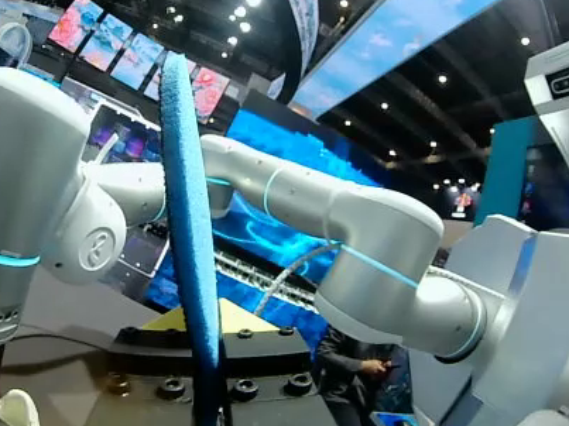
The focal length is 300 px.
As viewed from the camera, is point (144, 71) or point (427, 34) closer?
point (427, 34)

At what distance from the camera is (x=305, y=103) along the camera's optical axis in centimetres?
571.8

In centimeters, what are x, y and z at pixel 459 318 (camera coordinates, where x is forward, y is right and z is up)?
(36.2, 26.1, -15.2)

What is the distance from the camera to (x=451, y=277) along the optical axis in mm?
391

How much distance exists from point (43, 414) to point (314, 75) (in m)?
5.611

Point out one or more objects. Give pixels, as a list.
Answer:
- insole [187, 209]

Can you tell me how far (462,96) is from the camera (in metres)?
4.239

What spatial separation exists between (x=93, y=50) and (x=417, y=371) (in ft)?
22.742

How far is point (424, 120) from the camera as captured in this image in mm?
5304

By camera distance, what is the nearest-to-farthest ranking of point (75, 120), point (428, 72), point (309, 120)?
point (75, 120) < point (309, 120) < point (428, 72)

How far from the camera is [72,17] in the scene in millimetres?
4050

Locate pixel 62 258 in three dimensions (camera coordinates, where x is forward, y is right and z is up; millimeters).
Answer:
(198, -182, -43)

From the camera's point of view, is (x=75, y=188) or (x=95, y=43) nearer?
(x=75, y=188)

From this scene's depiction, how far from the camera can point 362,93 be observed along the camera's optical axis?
213.56 inches

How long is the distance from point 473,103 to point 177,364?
18.706 ft

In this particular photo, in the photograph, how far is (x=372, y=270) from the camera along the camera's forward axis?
330mm

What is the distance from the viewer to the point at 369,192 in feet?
1.181

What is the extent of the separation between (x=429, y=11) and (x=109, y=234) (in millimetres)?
4151
